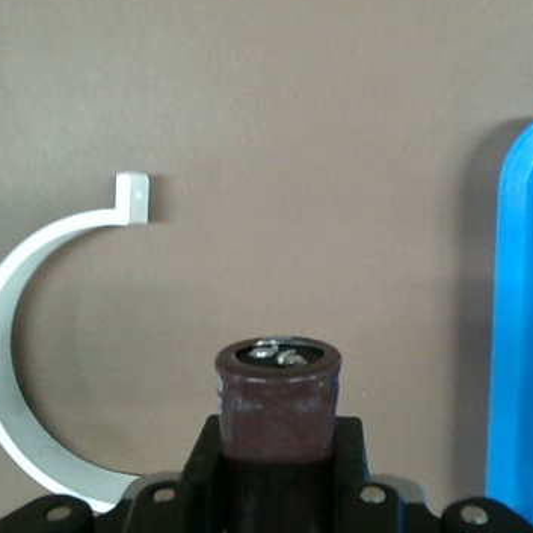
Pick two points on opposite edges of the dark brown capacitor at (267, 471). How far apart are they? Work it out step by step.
Physical span ≈ 2.3 cm
Edges: (228, 471), (329, 471)
Span in pixels = 329 − 228 = 101 px
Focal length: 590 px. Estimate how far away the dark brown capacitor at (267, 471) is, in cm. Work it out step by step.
Depth = focal length × physical span ÷ span in pixels = 590 × 2.3 ÷ 101 = 13.4 cm
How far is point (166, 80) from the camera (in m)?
0.302
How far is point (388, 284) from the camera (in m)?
0.311
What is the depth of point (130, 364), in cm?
32.6
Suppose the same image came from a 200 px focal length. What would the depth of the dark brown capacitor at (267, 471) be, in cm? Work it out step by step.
Depth = focal length × physical span ÷ span in pixels = 200 × 2.3 ÷ 101 = 4.6 cm
